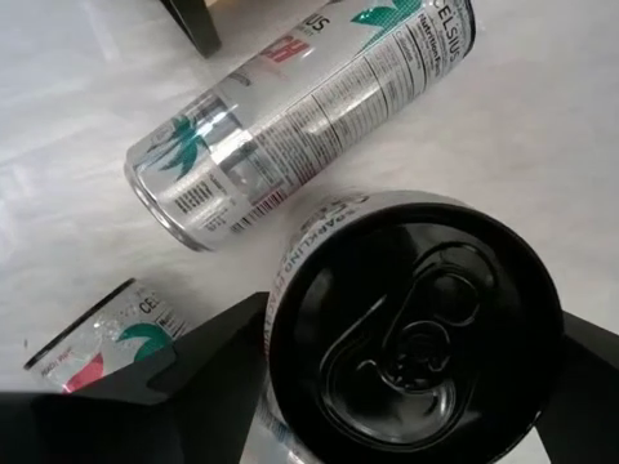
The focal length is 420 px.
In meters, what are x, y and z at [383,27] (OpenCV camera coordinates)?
(0.030, -0.083, 0.167)

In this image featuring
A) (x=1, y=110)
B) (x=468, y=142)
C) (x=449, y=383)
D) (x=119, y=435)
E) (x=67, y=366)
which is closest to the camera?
(x=119, y=435)

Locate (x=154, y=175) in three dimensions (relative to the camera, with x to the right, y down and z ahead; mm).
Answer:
(-59, -22, 166)

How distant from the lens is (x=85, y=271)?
0.220 m

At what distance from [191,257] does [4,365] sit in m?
0.106

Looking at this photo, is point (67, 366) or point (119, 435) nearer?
point (119, 435)

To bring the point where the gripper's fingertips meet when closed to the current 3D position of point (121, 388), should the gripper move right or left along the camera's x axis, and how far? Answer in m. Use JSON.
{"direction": "left", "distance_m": 0.046}

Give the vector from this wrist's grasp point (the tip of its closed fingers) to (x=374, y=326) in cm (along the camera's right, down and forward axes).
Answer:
(-0.6, 0.0, -2.2)

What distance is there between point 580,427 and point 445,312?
0.031 m

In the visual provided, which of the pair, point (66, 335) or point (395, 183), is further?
point (395, 183)

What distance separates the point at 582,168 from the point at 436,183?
3.90 inches

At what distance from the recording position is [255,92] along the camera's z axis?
16.7 centimetres

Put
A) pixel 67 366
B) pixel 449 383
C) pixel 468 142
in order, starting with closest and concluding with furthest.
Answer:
pixel 449 383 → pixel 67 366 → pixel 468 142

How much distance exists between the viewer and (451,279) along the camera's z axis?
8.5 cm

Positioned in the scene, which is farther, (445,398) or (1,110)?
(1,110)

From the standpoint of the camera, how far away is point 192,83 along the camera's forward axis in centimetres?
21.6

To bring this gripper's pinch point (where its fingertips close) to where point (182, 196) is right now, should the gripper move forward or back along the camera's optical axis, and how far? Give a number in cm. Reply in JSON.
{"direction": "forward", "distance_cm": 5.8}

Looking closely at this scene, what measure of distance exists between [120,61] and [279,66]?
0.302 ft

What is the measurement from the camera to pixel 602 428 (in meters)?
0.064

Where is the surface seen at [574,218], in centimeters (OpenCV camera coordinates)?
(16.9, -0.9, 25.1)

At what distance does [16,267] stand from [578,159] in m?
0.320

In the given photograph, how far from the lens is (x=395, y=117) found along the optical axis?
9.08 inches

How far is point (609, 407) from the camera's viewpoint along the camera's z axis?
0.204 feet

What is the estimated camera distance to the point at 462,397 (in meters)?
0.086

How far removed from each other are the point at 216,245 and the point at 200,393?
113 mm

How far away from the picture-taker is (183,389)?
6.2 cm

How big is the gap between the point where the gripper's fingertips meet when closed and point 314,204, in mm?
128
